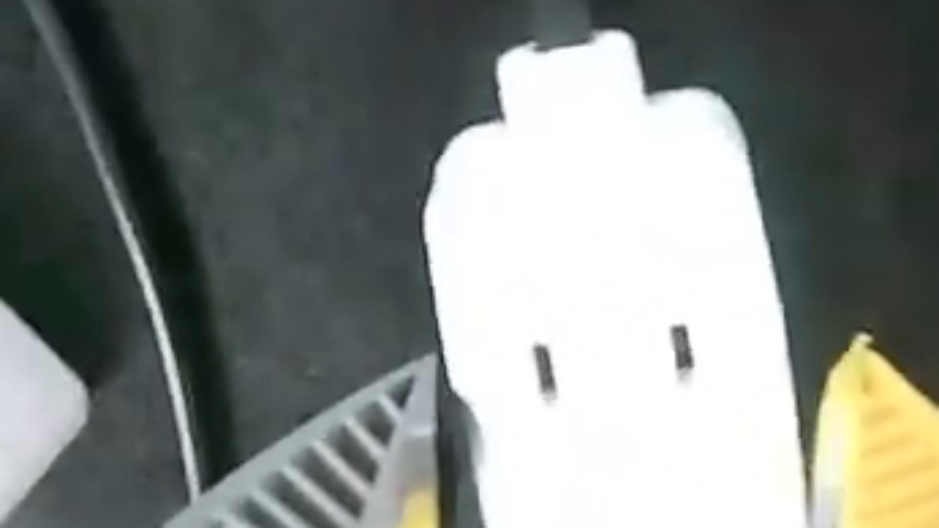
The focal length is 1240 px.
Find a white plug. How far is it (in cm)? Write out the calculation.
Location: (602, 268)
Opposite edges: (448, 368), (781, 318)
Size in pixels = √((781 - 448)² + (368 - 318)²) = 337 px
Real size ≈ 2.8 cm
Depth = focal length × real size / size in pixels = 1240 × 2.8 / 337 = 10.3 cm
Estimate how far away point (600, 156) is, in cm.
10.0
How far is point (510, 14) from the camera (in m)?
0.113
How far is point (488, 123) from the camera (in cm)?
10.6
